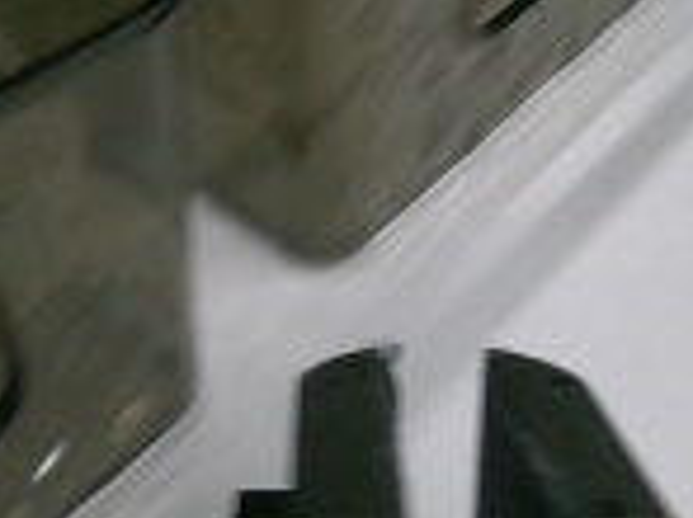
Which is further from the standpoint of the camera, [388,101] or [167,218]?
[388,101]

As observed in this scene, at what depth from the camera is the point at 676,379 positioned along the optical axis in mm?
180

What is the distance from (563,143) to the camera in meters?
0.220

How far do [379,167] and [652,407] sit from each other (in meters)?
0.064

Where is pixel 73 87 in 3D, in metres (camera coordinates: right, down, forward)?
(-0.029, -0.018, 0.111)

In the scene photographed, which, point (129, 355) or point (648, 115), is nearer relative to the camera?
point (129, 355)

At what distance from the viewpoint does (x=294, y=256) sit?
0.631 ft

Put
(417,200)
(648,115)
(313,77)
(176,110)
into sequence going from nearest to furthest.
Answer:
(176,110), (313,77), (417,200), (648,115)

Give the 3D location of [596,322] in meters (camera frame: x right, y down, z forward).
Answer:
(0.046, 0.012, 0.188)

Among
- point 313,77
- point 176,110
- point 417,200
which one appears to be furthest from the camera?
point 417,200

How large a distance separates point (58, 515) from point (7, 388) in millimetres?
34

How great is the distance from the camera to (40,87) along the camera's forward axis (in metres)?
0.106

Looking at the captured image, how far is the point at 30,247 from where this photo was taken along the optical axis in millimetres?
118

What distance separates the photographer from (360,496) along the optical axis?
3.10 inches

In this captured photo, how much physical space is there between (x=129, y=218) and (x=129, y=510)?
52mm

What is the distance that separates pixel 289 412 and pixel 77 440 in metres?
0.039

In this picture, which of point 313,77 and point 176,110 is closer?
point 176,110

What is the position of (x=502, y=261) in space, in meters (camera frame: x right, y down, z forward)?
(0.030, 0.001, 0.197)

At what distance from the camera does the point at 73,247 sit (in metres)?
0.124

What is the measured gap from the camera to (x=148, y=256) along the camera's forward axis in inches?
5.45

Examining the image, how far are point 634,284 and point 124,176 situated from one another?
0.107 metres

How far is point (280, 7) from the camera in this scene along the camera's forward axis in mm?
153

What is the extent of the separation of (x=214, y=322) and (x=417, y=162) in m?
0.049
